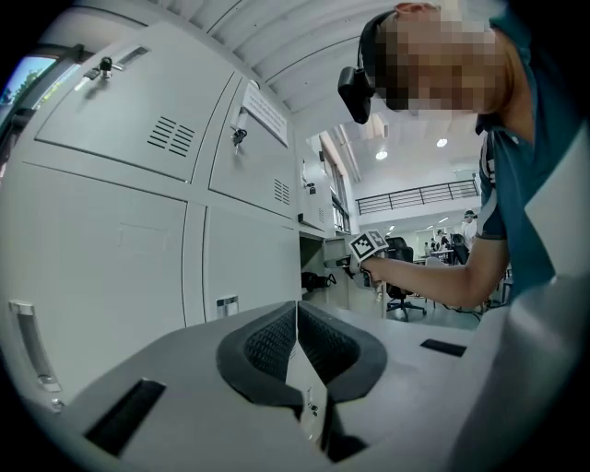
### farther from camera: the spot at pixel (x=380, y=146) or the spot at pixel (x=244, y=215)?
The spot at pixel (x=380, y=146)

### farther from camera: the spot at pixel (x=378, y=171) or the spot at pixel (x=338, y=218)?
The spot at pixel (x=378, y=171)

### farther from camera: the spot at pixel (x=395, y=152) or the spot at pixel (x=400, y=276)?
The spot at pixel (x=395, y=152)

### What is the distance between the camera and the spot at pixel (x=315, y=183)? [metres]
About 0.64 m

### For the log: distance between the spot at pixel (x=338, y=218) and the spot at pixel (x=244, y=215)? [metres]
About 4.52 m

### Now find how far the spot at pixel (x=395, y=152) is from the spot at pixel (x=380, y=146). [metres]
About 1.25 m

